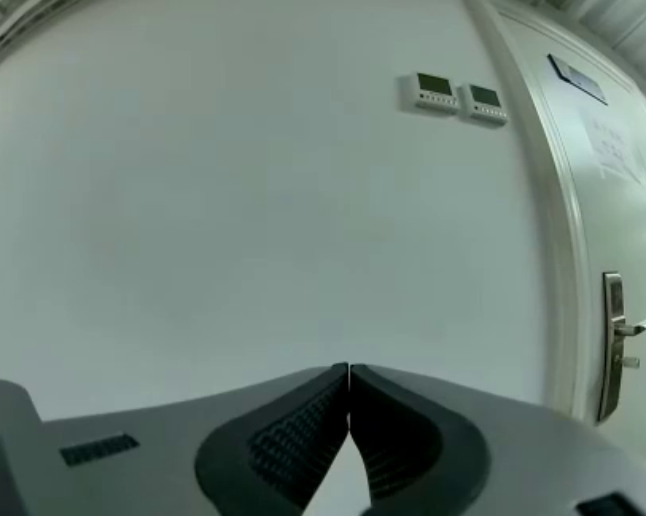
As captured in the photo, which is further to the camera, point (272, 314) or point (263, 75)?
point (263, 75)

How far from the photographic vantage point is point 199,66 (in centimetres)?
36.8

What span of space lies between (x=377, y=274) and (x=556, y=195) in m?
0.39

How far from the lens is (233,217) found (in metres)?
0.32

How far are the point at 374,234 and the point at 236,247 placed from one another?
187 mm

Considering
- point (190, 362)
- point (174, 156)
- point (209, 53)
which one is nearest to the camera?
point (190, 362)

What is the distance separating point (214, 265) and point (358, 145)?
27.2 cm

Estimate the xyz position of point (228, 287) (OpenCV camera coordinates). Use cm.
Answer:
(-12.3, 3.9, 30.6)

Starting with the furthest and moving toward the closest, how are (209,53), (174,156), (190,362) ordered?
(209,53), (174,156), (190,362)

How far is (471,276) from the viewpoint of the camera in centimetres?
31.6

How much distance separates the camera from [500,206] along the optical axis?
0.34 m

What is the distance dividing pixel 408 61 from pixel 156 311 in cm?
62.4

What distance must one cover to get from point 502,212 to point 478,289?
143mm

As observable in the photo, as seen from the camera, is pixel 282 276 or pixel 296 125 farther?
pixel 296 125

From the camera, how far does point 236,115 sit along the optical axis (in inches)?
13.71

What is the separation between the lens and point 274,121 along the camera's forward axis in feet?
1.14

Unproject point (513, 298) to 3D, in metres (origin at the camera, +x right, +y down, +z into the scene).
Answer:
(0.298, 0.069, 0.312)

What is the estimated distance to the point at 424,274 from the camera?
0.32 meters

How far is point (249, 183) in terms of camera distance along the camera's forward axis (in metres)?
0.33

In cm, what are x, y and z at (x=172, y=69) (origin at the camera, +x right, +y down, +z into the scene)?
(-31.3, -37.0, 36.8)

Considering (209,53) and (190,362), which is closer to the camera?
(190,362)

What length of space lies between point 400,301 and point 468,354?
0.13 m

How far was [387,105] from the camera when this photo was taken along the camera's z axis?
1.183 ft
